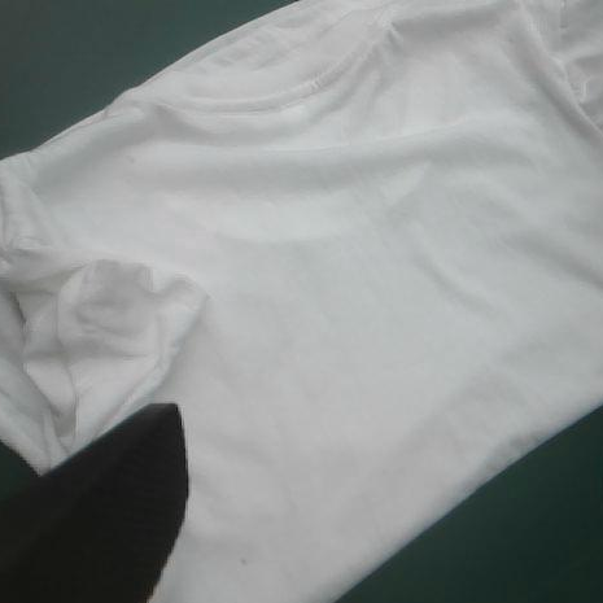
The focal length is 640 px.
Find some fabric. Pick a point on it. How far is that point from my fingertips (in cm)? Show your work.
Where the fingertips would meet: pixel (406, 447), depth ≈ 12.0 cm
Fabric: pixel (372, 227), depth ≈ 37.9 cm
Forward = object depth − fingertip depth = 37.9 − 12.0 = 25.9 cm
Right of the fingertips ≈ -1.6 cm
Down from the fingertips ≈ -6.2 cm
Distance = √(forward² + right² + down²) = √(25.9² + (-1.6)² + (-6.2)²) = 26.7 cm
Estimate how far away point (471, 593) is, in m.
0.350
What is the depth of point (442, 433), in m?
0.364
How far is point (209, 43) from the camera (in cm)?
37.7
